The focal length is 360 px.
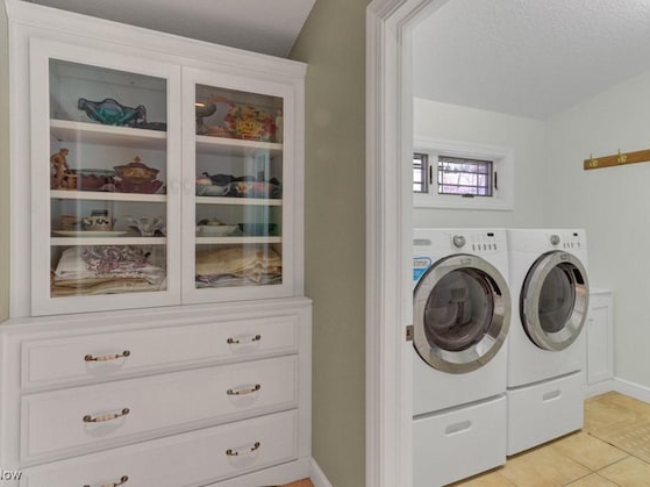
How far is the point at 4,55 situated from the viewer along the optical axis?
4.06 feet

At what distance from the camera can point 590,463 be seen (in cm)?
182

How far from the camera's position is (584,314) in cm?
206

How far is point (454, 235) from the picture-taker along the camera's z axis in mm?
1635

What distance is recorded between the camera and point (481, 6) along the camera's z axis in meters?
1.76

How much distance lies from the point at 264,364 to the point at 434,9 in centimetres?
148

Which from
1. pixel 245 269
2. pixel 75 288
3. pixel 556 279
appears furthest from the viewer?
pixel 556 279

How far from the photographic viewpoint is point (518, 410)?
182 cm

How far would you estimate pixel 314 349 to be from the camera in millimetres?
1669

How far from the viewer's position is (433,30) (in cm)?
192

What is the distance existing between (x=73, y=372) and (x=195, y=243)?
2.13 feet

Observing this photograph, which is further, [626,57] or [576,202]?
[576,202]

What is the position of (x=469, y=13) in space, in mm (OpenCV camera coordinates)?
(735, -1174, 1803)

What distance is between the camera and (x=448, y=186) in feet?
9.20

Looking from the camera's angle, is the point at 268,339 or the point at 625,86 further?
the point at 625,86

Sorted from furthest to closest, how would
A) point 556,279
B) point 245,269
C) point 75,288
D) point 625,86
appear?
point 625,86 > point 556,279 > point 245,269 > point 75,288

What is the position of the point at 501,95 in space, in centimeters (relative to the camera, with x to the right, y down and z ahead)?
(130, -109, 260)

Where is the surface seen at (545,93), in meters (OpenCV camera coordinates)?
(1.67, -1.14, 2.67)

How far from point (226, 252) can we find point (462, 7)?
5.51ft

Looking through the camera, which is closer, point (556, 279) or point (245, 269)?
point (245, 269)

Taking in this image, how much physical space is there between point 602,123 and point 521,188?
0.72 metres

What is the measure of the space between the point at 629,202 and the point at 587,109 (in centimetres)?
82

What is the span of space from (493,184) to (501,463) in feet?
6.84
